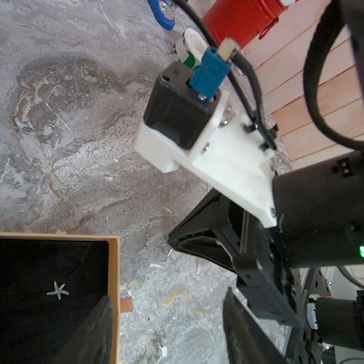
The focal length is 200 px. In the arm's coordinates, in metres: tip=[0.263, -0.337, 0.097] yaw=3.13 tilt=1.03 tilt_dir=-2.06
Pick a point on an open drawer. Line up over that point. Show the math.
Open drawer: at (114, 267)
Going straight down, the gripper lands at: (103, 293)
Gap right in the picture ≈ -0.005 m (as if seen from straight overhead; perspective puts the point's pixel right of the landing spot)
Gap up in the picture ≈ 0.016 m
Picture right, in the arm's axes = (cos(yaw), sin(yaw)) = (cos(3.13), sin(3.13)) = (-1.000, 0.012)
Picture up, in the arm's axes = (-sin(yaw), cos(yaw)) = (-0.012, -1.000)
Move = gap right × picture right + gap up × picture up = -0.005 × (-1.000, 0.012) + 0.016 × (-0.012, -1.000) = (0.005, -0.016) m
New position = tip + move = (0.263, -0.337) + (0.005, -0.016) = (0.268, -0.353) m
Distance to move = √(0.005² + (-0.016)²) = 0.017 m
Lined up before moving (within 0.02 m)? 0.017 < 0.02, so yes
